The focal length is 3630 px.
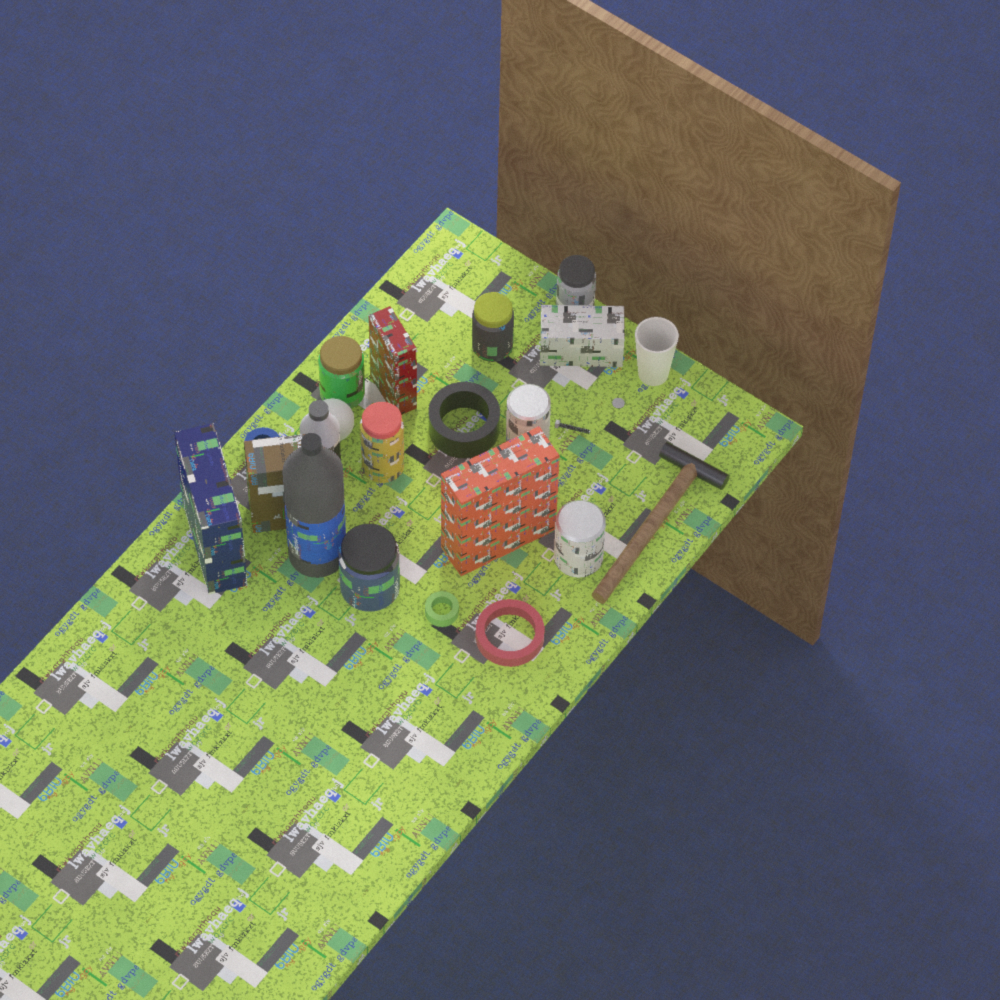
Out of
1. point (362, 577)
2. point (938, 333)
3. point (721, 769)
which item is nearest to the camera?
point (362, 577)

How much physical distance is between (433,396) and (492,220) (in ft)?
4.57

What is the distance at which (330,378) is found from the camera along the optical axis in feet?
18.15

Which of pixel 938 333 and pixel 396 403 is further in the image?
pixel 938 333

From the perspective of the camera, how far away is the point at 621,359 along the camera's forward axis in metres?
5.64

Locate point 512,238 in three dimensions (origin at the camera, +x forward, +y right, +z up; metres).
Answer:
(6.070, 0.021, 0.437)

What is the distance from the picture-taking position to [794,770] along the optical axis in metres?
6.30

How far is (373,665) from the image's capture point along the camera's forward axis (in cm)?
537.3

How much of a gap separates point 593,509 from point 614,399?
290 millimetres

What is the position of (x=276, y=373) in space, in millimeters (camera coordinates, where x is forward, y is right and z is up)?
(6715, -413, 234)

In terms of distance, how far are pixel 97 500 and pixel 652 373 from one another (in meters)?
1.38

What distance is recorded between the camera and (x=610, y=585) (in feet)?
17.79

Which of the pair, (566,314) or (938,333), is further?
(938,333)

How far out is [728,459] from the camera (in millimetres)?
5571

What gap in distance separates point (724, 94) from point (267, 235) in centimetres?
169.3

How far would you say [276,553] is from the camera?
17.952 ft

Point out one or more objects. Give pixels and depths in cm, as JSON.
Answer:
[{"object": "cup", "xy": [655, 349], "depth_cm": 563.6}, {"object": "jar", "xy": [369, 567], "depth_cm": 532.2}]

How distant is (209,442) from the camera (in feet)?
17.53
